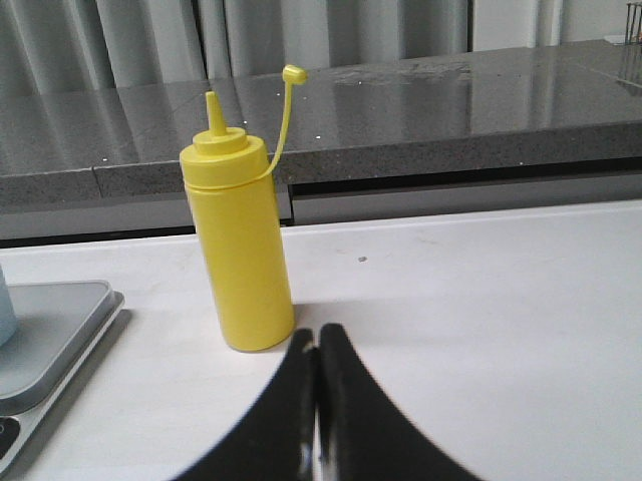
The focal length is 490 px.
* **the spot at (144, 345) distance to camera:** 0.427 m
* **which farther the spot at (345, 295) vs the bottle at (239, 252):** the spot at (345, 295)
* **the spot at (407, 51) depth:** 1.101 m
* **deeper of the spot at (337, 215) and the spot at (626, 304):** the spot at (337, 215)
* **real distance the bottle at (239, 252) to the spot at (345, 295):** 0.144 m
* **distance from camera to the spot at (83, 434):** 0.345 m
